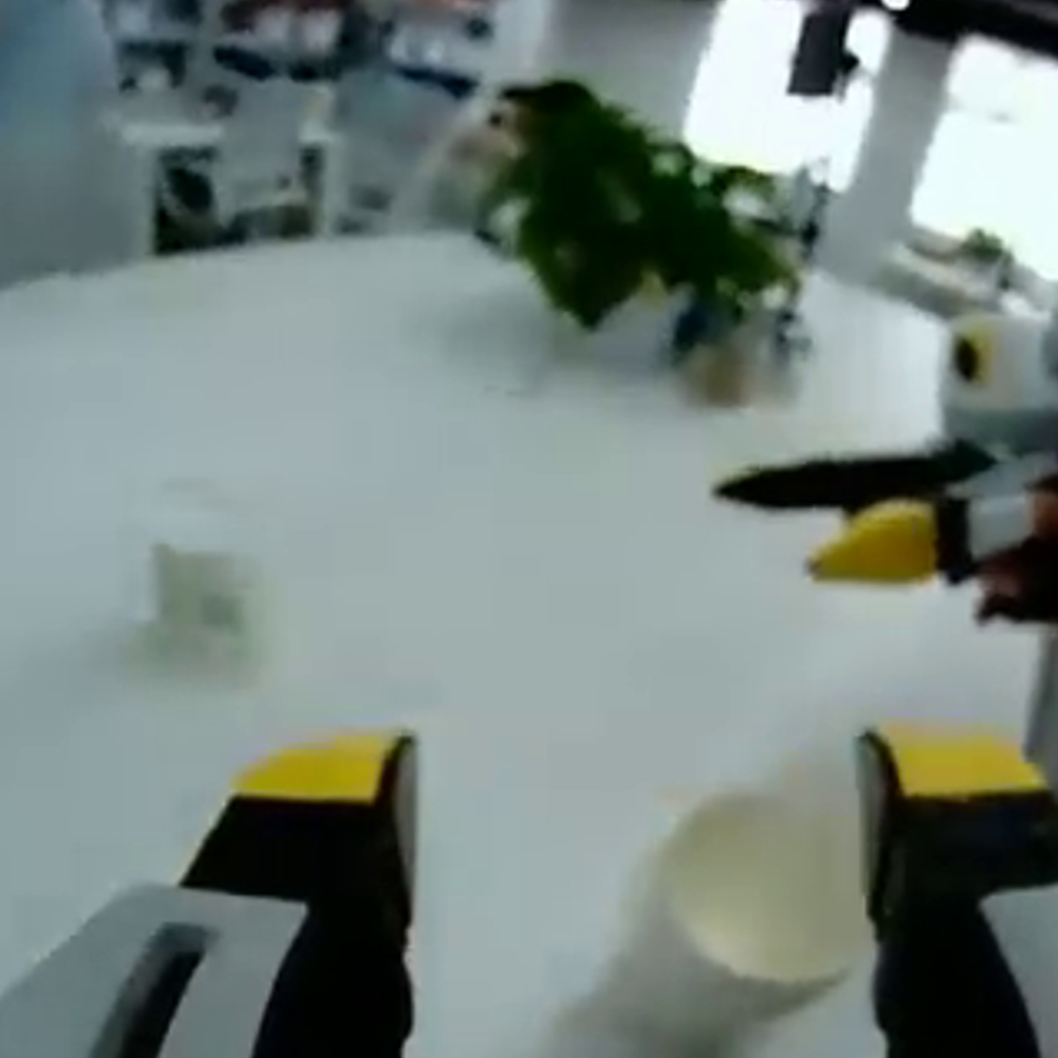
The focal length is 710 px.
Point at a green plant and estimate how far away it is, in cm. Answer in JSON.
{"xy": [618, 203], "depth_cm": 69.8}
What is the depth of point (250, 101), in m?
2.270
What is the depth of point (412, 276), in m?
1.025
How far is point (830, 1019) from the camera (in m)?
0.219
